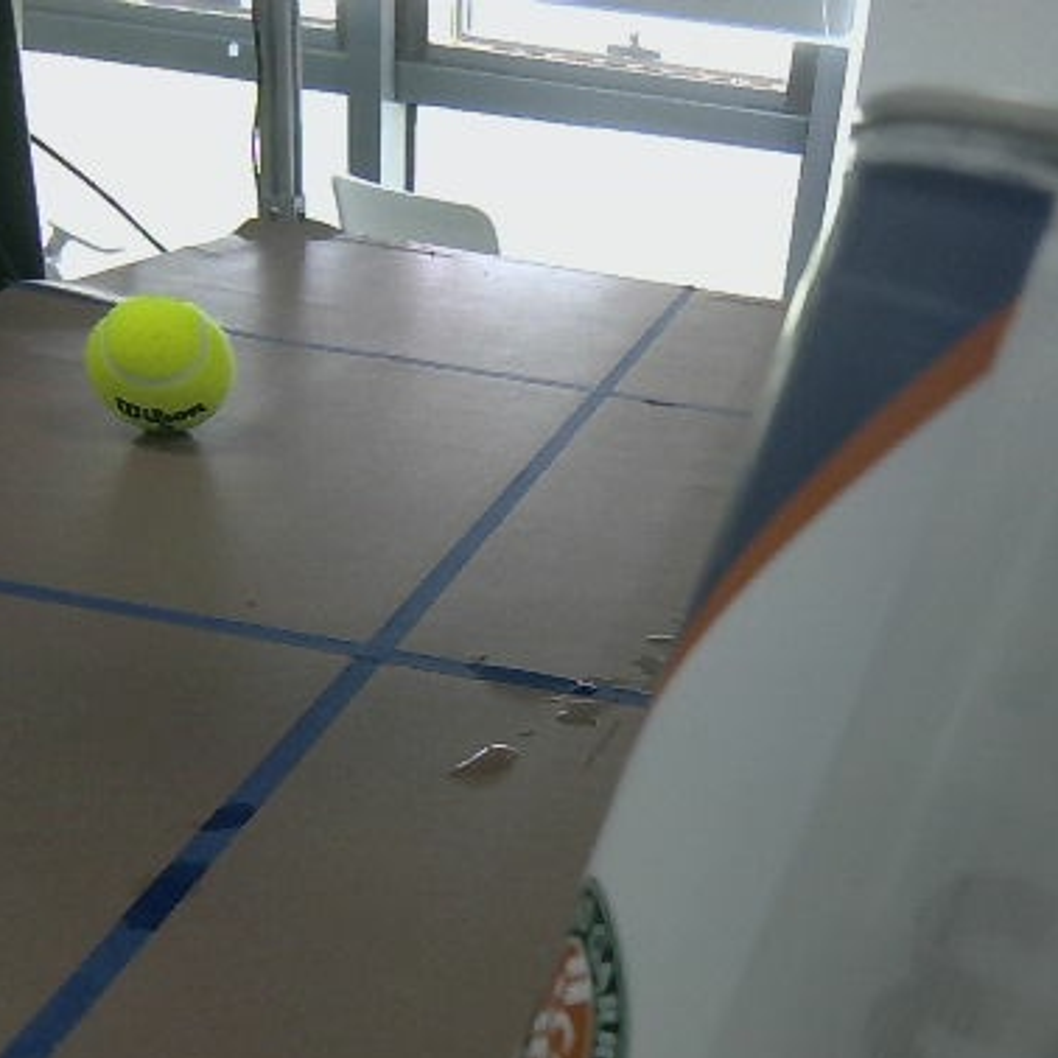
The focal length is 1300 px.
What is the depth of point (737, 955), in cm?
11.9
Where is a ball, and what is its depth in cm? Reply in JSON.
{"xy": [158, 351], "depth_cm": 63.0}
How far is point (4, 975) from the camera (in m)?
0.312
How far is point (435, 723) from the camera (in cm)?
44.2
